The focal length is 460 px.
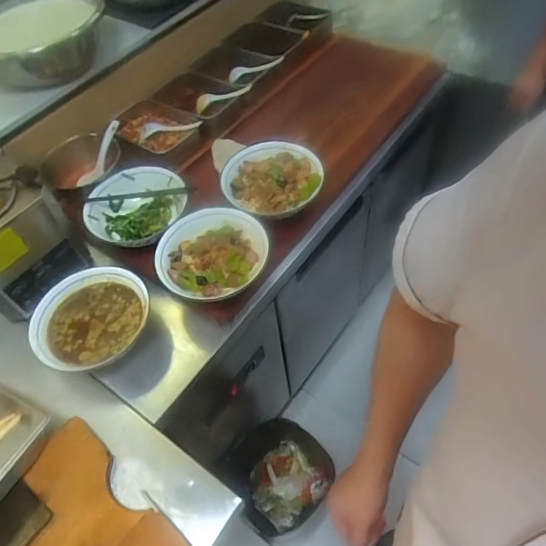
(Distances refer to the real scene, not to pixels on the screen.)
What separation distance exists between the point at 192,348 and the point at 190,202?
0.332m

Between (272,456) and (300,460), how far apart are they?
0.293 feet

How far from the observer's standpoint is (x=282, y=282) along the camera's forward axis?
1.018 metres

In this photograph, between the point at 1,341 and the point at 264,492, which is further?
the point at 264,492

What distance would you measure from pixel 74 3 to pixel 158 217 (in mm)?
592

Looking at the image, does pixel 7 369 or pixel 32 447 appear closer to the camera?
pixel 32 447

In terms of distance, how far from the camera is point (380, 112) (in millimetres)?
1342

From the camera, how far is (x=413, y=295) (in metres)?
0.428

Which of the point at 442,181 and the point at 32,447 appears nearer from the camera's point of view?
the point at 32,447

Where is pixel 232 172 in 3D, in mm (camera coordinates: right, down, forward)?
(-91, -225, 1027)

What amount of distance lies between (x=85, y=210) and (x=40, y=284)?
17.5cm

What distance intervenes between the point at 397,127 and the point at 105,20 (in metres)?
0.793

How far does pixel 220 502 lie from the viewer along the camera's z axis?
0.736 metres

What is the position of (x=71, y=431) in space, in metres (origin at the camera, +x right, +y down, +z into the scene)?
(-0.337, 0.266, 0.770)

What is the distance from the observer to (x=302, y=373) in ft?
5.159

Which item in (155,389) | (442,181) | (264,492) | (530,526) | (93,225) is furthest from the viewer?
(442,181)

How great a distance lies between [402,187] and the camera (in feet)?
4.964

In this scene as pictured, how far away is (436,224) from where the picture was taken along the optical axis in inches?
15.52

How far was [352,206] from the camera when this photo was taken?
1.174 meters

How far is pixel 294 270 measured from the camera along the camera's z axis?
3.395 ft

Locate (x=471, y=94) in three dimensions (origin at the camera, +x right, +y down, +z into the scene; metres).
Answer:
(0.654, -0.586, 1.517)

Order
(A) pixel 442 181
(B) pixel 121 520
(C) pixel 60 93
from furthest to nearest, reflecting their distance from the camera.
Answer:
(A) pixel 442 181, (C) pixel 60 93, (B) pixel 121 520

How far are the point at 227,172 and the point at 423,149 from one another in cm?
78.4
